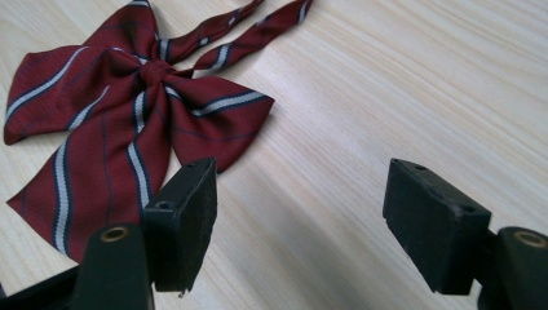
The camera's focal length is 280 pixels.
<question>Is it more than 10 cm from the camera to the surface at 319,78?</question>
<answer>yes</answer>
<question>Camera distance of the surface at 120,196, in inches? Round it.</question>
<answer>It's roughly 5 in from the lens.</answer>
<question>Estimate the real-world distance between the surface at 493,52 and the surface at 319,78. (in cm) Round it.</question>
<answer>roughly 10 cm</answer>
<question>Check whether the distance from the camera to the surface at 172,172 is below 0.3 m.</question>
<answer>yes</answer>
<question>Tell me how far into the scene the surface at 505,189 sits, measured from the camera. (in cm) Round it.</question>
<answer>Somewhere near 13 cm.</answer>
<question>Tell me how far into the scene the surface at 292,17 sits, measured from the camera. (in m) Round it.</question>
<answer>I'd say 0.17 m.</answer>
